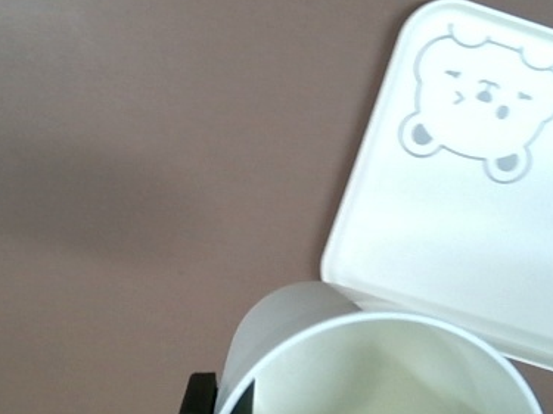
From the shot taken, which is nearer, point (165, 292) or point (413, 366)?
point (413, 366)

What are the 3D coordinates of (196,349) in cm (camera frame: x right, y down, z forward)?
(-6.0, 10.8, 42.8)

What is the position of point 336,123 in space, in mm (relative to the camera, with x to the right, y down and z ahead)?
(41, -58, 395)

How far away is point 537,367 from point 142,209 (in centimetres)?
31.3

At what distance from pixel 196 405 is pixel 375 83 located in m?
0.295

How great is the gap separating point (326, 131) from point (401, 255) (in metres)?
0.103

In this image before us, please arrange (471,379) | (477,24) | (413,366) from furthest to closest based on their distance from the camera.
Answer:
(477,24)
(413,366)
(471,379)

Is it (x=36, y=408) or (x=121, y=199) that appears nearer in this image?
(x=121, y=199)

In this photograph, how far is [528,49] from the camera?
1.256ft

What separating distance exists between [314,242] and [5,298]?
0.236m

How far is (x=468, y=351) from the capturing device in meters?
0.156

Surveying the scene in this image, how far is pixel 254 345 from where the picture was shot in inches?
5.88

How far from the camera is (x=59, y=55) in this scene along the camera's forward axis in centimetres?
38.6

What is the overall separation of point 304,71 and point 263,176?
77mm

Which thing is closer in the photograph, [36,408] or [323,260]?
[323,260]

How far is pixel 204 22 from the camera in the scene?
1.255ft

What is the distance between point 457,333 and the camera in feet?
0.454

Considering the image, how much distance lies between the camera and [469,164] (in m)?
0.398

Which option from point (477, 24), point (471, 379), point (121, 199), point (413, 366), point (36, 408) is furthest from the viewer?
point (36, 408)

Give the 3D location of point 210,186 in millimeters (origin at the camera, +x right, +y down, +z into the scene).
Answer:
(-47, -15, 404)

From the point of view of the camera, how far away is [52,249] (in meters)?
0.413

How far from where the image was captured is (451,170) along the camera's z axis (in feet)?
1.308

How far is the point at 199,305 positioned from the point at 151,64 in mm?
176
